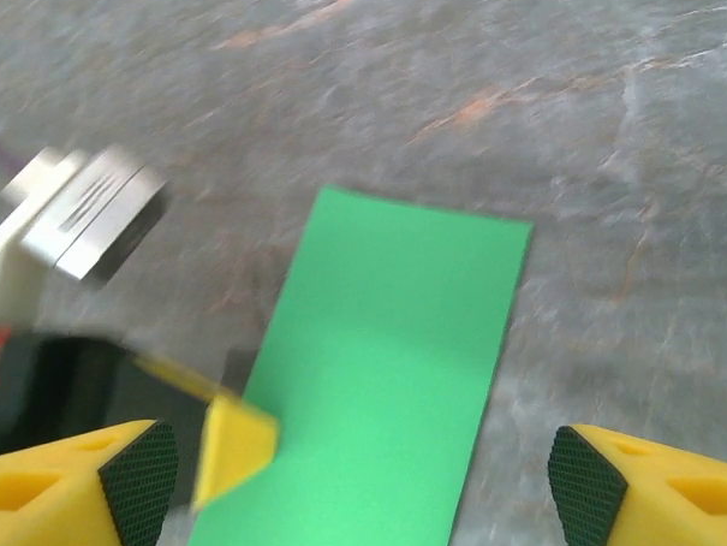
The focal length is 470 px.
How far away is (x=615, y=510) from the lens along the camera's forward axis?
71mm

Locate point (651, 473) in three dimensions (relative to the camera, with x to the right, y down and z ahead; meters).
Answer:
(0.042, 0.029, 0.069)

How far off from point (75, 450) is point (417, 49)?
0.222 m

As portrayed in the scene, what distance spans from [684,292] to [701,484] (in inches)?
4.48

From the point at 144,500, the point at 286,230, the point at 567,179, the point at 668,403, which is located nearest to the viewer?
the point at 144,500

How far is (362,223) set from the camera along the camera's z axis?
223 millimetres

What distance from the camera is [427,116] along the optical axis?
220 millimetres

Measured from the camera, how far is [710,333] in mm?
156

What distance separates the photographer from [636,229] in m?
0.172

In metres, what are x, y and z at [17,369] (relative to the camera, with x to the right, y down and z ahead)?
(-0.093, 0.026, 0.126)

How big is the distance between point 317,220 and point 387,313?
0.201 ft

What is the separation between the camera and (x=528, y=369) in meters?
0.178

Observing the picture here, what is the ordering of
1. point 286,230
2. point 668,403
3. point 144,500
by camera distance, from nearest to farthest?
point 144,500
point 668,403
point 286,230

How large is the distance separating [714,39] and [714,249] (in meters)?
0.082

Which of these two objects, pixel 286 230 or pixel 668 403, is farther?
pixel 286 230

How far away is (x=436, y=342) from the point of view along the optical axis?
7.67 inches

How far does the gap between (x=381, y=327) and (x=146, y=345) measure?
0.146 metres

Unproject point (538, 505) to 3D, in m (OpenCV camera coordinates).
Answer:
(0.062, 0.082, 0.166)

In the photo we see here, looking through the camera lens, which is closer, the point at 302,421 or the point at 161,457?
the point at 161,457

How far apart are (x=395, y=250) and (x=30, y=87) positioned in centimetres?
38.0

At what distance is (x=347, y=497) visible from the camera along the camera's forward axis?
0.645 ft

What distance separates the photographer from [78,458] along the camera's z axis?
0.072 metres

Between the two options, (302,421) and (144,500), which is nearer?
(144,500)
